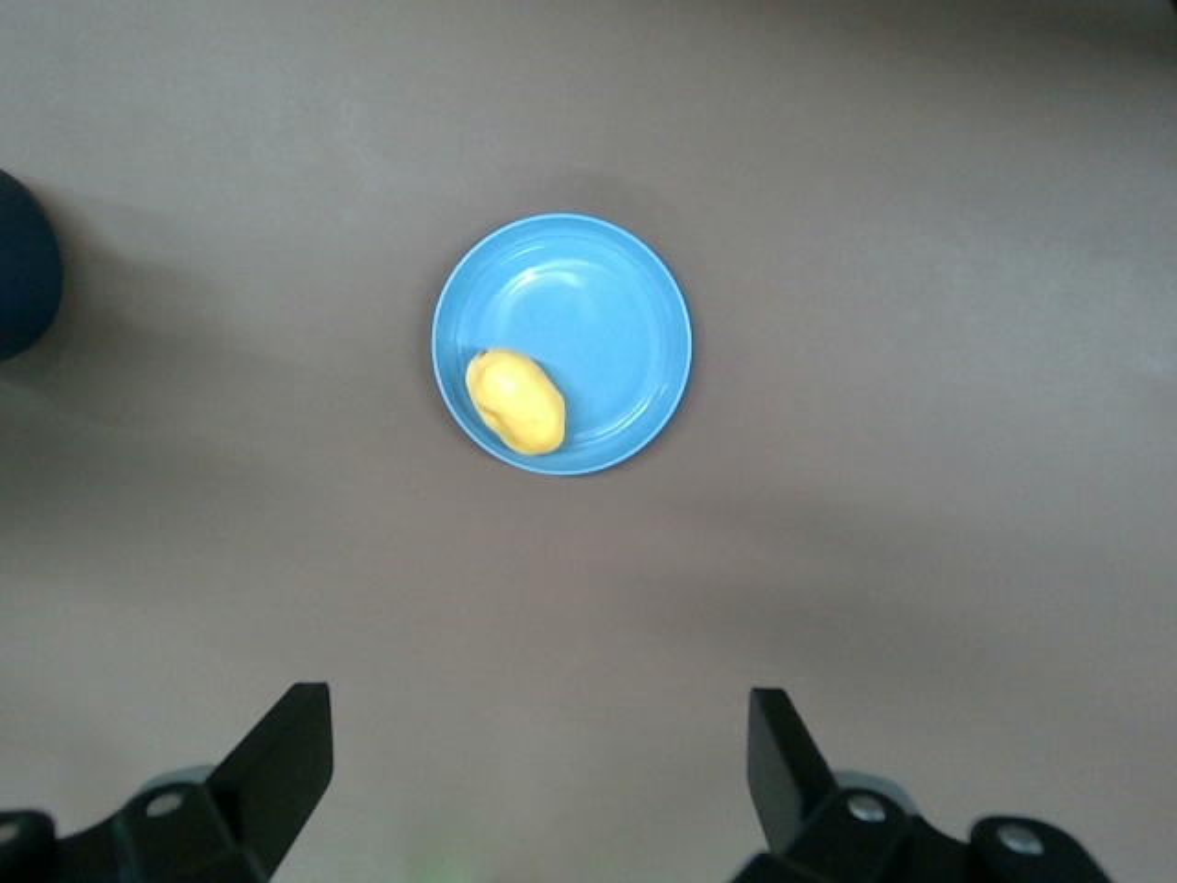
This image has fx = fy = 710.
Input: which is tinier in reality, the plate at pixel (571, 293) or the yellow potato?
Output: the yellow potato
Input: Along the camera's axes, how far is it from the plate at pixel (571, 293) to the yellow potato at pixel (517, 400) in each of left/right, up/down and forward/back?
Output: left: 3.7 cm / down: 8.6 cm / back: 4.1 cm
